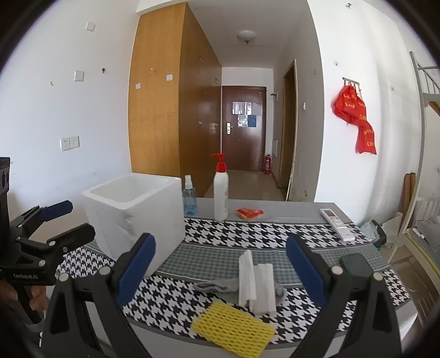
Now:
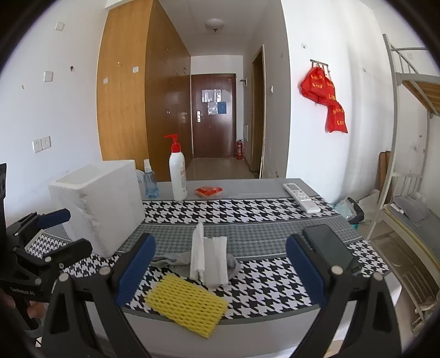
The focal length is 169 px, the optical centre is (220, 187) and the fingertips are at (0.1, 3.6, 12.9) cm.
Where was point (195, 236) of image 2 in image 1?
[243, 263]
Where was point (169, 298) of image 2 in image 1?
[218, 325]
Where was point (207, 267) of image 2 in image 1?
[257, 296]
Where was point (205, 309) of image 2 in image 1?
[253, 336]
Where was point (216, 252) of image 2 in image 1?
[263, 280]
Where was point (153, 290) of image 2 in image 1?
[201, 317]
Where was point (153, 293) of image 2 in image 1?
[200, 320]
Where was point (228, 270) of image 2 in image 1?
[276, 298]
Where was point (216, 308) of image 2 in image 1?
[264, 335]
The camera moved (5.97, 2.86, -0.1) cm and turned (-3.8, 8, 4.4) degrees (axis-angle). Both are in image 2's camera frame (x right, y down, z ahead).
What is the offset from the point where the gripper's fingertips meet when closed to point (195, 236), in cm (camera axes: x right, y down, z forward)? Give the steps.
In image 1: (243, 263)
Lens distortion: too large to triangulate
Depth by eye ≈ 32.0 cm
Right of the camera ≈ -4.9 cm
Down from the camera ≈ 9.6 cm
From the fingertips = (right, down, depth) - fingertips = (-4.9, 9.6, 32.0) - (0.1, 3.6, 12.9) = (-5.0, 6.0, 19.1) cm
Between the fingers? no
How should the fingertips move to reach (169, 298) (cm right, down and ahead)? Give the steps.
In image 1: (218, 325)
Lens distortion: too large to triangulate
Depth by eye ≈ 20.1 cm
Right of the camera ≈ -7.5 cm
Down from the camera ≈ 16.2 cm
From the fingertips = (right, down, depth) - fingertips = (-7.5, 16.2, 20.1) - (0.1, 3.6, 12.9) = (-7.6, 12.6, 7.2) cm
Between the fingers? no
